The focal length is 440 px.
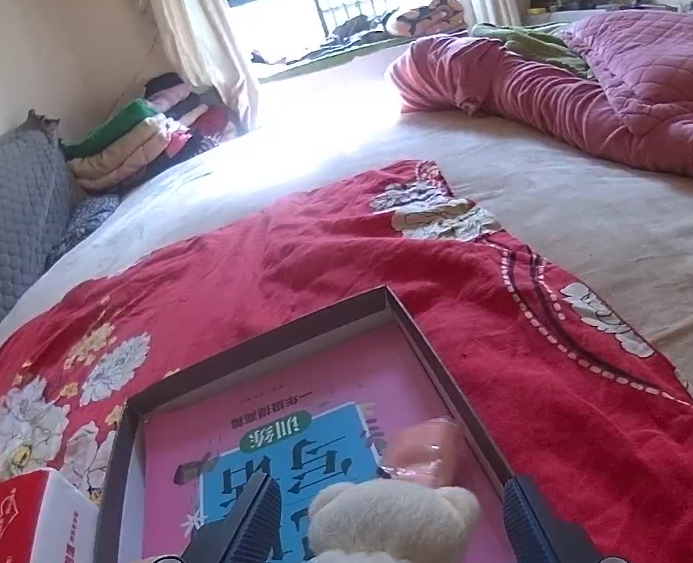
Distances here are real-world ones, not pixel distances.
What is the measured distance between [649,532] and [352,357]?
0.22 m

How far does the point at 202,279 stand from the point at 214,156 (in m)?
1.12

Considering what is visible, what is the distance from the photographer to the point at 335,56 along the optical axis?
2656 millimetres

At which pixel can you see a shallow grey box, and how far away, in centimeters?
(254, 344), 31.6 centimeters

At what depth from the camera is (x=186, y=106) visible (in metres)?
2.24

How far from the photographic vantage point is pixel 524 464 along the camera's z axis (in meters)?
0.19

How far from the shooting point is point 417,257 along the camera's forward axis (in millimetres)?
364

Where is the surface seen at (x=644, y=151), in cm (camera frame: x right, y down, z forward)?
(35.5, -18.1, 43.5)

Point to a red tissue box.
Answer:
(23, 542)

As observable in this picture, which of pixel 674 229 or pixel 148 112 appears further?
pixel 148 112

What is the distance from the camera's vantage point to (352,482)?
21.5cm

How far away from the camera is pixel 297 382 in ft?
0.98

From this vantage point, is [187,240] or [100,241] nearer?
[187,240]

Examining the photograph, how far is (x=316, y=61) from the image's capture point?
2.66 m

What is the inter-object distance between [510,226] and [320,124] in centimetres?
100.8

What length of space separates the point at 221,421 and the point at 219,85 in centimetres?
257.1

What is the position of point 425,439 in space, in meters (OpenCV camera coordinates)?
(0.038, 0.077, 0.203)

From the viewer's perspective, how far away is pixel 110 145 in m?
1.73

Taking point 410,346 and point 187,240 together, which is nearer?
point 410,346
